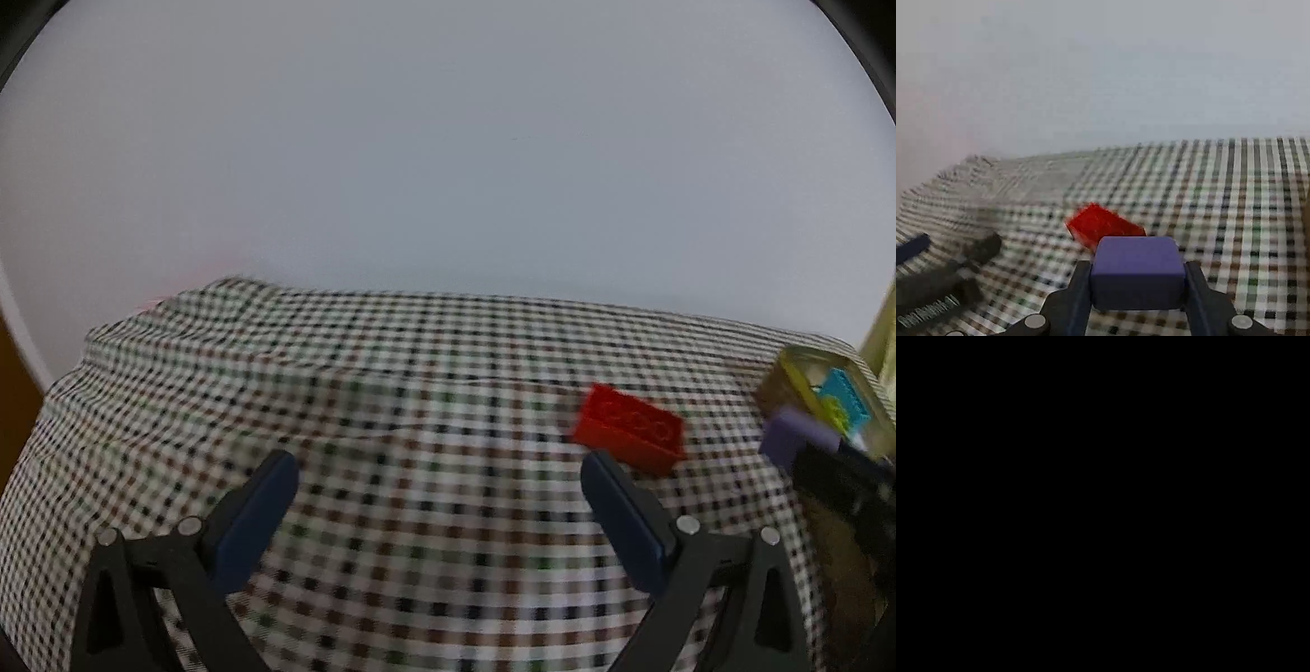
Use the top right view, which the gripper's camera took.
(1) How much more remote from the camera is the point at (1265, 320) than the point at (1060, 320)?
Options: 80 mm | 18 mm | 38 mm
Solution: 80 mm
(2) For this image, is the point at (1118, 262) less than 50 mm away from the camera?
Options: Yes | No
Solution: No
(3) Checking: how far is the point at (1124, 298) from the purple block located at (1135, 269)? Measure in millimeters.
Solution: 15 mm.
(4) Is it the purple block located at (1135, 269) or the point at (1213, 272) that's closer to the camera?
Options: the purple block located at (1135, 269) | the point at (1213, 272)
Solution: the purple block located at (1135, 269)
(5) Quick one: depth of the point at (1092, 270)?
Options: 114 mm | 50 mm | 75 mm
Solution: 114 mm
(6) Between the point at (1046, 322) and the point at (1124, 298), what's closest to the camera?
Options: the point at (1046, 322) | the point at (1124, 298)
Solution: the point at (1046, 322)
